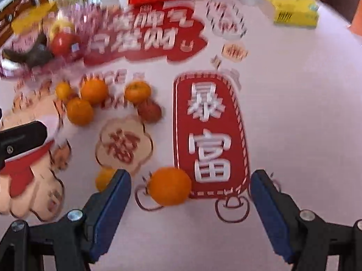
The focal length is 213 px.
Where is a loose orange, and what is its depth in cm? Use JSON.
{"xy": [170, 186], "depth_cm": 20.6}
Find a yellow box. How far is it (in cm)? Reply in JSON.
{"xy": [294, 8], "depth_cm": 43.1}
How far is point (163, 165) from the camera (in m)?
0.257
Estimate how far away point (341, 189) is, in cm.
22.3
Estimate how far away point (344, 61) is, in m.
0.388
